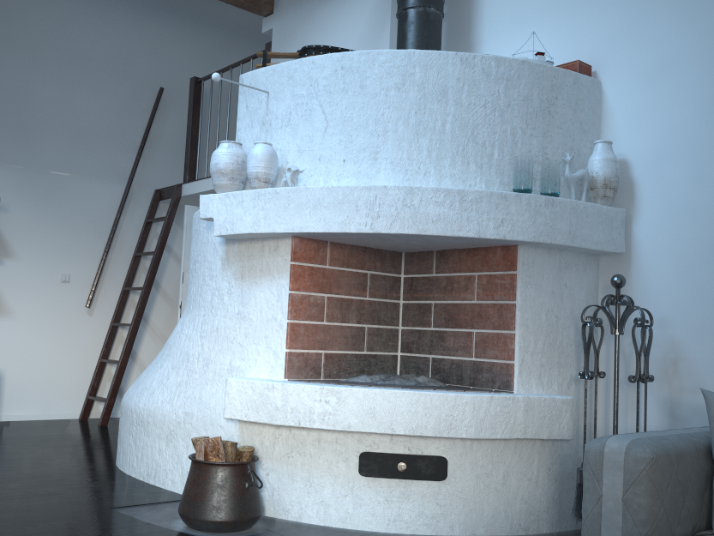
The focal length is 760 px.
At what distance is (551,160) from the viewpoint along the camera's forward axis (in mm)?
3686

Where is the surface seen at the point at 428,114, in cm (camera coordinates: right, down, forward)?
(35, -75, 371)

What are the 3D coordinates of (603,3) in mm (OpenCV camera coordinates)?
(1319, -1421, 4122)

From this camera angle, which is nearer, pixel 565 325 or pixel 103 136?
pixel 565 325

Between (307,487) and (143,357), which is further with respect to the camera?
(143,357)

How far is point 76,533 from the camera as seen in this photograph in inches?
125

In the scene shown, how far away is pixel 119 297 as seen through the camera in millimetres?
7170

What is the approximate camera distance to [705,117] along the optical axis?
12.0 ft

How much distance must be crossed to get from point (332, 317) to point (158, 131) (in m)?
4.42

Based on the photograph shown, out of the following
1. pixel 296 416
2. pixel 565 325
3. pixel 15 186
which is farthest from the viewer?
pixel 15 186

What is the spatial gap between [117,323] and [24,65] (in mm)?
2460

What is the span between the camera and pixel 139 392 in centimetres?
455

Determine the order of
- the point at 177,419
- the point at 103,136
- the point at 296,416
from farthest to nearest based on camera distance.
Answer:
the point at 103,136 → the point at 177,419 → the point at 296,416

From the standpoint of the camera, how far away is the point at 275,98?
13.1 feet

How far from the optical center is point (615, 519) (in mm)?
2415

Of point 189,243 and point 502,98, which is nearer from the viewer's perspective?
point 502,98

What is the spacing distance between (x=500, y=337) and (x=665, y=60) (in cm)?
161

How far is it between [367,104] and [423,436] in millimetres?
1628

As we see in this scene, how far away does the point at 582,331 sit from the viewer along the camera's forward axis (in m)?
3.51

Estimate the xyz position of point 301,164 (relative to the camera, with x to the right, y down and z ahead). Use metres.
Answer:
(-0.28, -0.53, 3.86)

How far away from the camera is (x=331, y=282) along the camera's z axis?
3915mm

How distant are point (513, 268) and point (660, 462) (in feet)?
4.80

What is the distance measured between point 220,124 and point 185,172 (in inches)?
45.1
